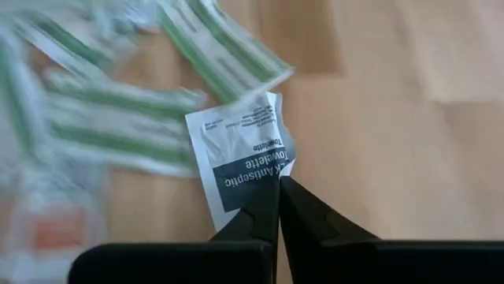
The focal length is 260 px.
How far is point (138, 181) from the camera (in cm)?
10.9
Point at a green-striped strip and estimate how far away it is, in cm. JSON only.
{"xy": [228, 95], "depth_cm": 12.3}
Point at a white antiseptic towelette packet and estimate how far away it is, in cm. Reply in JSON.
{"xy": [244, 146], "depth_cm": 11.6}
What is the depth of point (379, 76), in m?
0.132
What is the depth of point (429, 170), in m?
0.117
